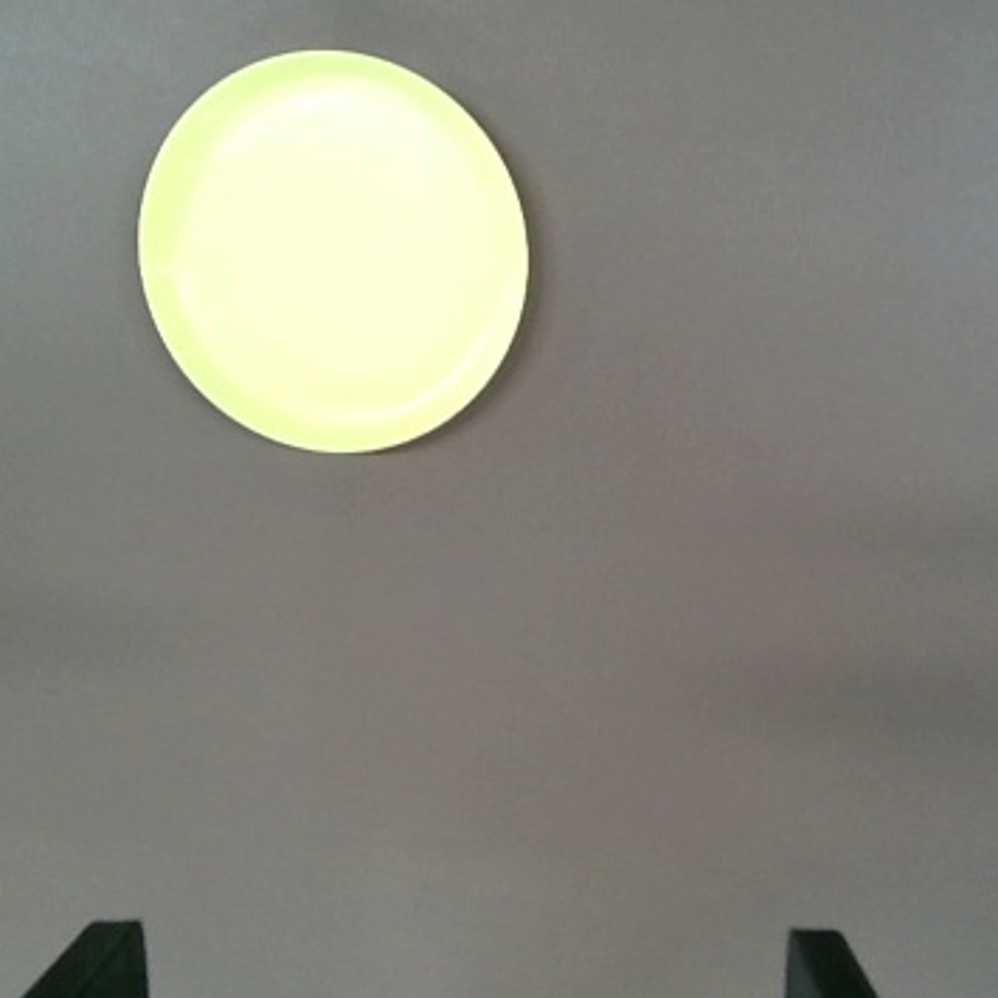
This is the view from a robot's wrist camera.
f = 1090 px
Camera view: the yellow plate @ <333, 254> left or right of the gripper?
Left
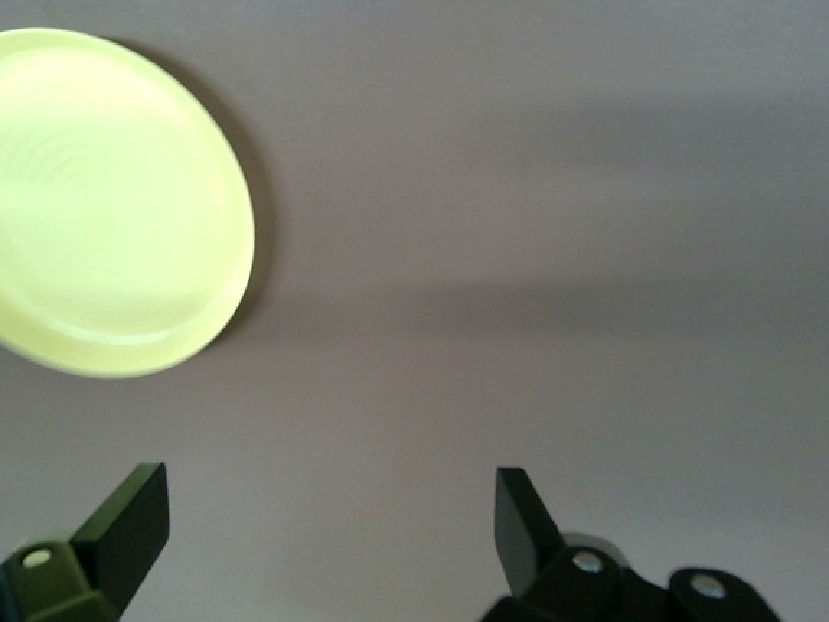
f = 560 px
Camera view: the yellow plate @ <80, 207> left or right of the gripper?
Left
